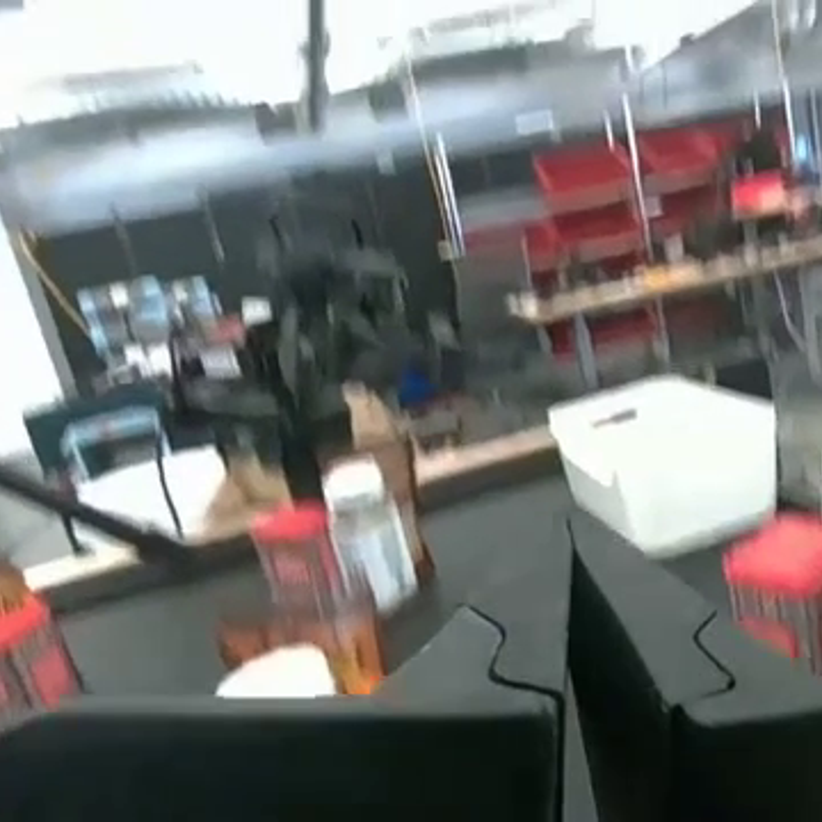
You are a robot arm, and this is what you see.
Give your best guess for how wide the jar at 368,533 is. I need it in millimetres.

Approx. 51 millimetres.

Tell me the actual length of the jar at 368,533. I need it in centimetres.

Approx. 12.0 centimetres.

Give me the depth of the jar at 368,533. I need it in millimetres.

Approx. 551 millimetres.

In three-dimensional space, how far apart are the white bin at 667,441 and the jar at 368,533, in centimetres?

Approx. 24.3 centimetres.

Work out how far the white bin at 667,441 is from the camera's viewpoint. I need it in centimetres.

Approx. 58.6 centimetres.

